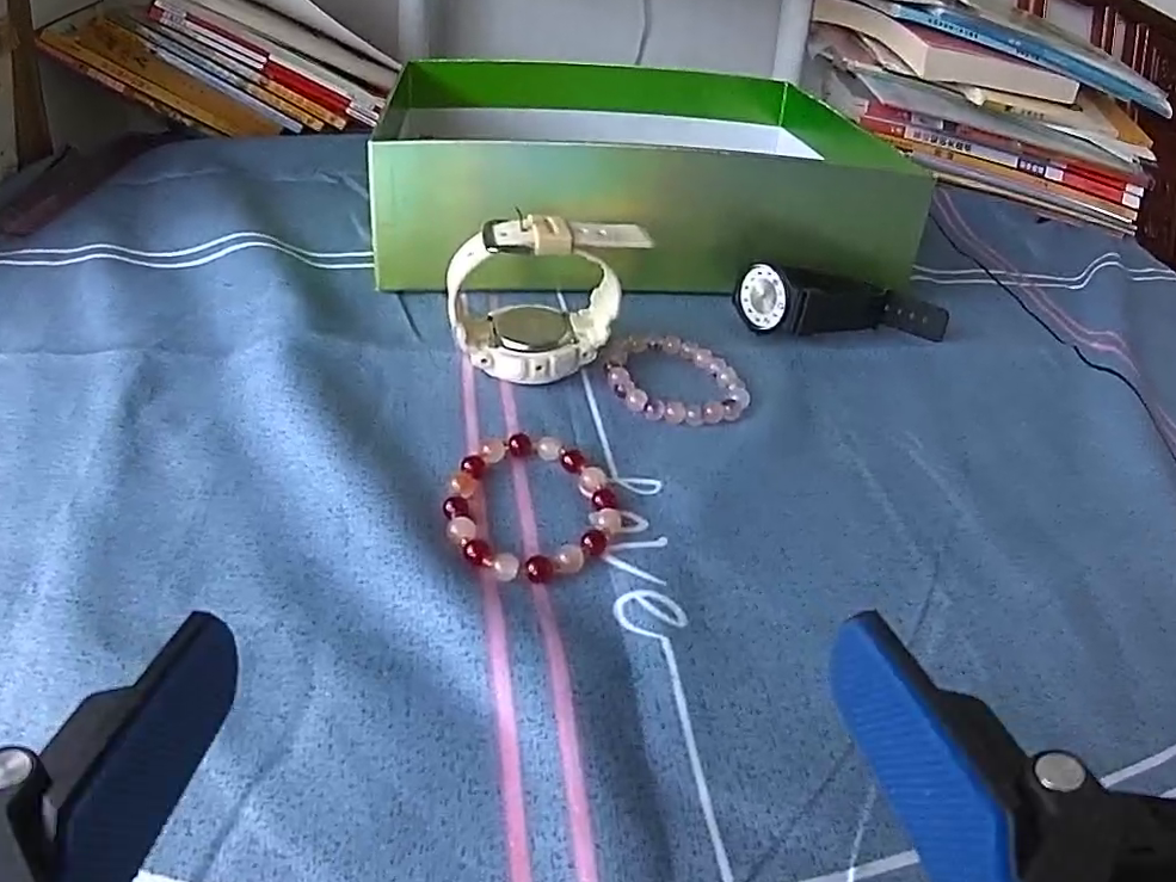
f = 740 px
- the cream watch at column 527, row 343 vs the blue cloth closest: The blue cloth.
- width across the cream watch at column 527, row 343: 0.062 m.
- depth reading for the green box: 0.304 m.
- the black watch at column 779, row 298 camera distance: 0.303 m.
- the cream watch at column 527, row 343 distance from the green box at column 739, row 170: 0.128 m.
